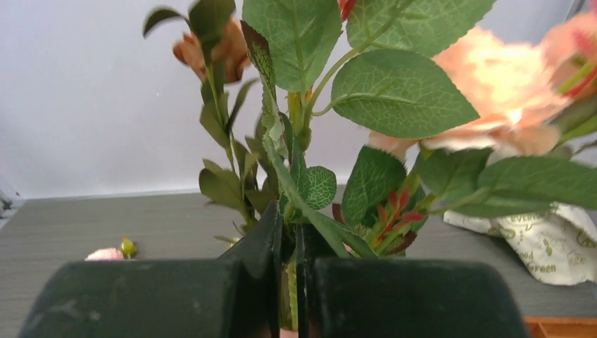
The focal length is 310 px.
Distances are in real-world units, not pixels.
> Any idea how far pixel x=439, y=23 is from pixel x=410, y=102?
~0.026 metres
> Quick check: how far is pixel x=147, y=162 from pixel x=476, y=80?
They're about 0.683 metres apart.
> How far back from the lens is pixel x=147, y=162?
It's 0.670 metres away.
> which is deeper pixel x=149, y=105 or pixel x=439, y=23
Pixel x=149, y=105 is further away.
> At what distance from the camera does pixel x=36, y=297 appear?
It's 0.526 metres away.
